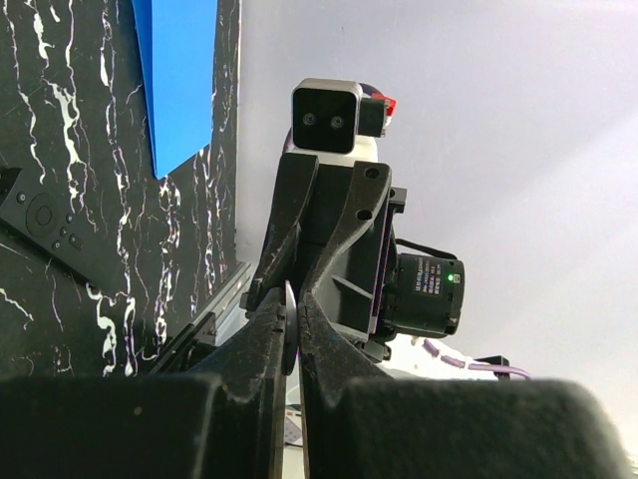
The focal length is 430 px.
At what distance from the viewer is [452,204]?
0.763 m

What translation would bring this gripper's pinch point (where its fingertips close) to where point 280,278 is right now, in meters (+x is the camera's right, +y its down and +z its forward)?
(-0.008, -0.001, 0.046)

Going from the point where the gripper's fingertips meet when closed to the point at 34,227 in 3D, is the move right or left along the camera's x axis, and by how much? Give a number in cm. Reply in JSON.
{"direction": "left", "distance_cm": 19.2}

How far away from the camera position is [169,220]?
526mm

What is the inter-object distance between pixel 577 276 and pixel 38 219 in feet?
2.637

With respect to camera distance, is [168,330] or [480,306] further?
[480,306]

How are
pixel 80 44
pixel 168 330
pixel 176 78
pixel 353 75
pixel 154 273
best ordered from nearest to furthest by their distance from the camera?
pixel 80 44
pixel 176 78
pixel 154 273
pixel 168 330
pixel 353 75

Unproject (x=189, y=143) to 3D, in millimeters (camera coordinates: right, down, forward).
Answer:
(-165, -122, 542)

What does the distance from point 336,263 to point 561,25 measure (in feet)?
2.149

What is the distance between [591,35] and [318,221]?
2.084 ft

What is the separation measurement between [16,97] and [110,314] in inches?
8.85

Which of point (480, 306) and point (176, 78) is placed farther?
point (480, 306)

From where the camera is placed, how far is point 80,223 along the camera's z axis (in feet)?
1.162

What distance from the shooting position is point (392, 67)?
71.4 cm

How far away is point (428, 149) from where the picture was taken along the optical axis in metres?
0.742

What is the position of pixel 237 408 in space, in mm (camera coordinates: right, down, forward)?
(-8, 17, 42)

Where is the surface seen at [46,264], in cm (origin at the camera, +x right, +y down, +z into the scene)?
(-21.6, 2.0, 32.8)

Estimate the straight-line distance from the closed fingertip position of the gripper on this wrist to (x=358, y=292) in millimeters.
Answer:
79

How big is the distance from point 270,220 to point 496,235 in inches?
25.17

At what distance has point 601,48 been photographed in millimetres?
650

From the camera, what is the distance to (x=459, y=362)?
1.463 ft

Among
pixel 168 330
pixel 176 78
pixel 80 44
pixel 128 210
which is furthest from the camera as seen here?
pixel 168 330

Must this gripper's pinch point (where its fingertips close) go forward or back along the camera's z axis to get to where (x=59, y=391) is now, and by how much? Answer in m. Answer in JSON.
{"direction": "back", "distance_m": 0.117}

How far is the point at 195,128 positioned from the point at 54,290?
0.942 feet

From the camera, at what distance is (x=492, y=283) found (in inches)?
31.35

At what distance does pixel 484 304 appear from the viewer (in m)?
0.813

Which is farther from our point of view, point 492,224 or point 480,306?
point 480,306
